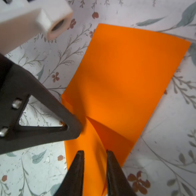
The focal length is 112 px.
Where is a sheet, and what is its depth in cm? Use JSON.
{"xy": [123, 74], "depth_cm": 11.9}
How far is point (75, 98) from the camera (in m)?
0.137
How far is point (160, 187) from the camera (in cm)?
8.9
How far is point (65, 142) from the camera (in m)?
0.128
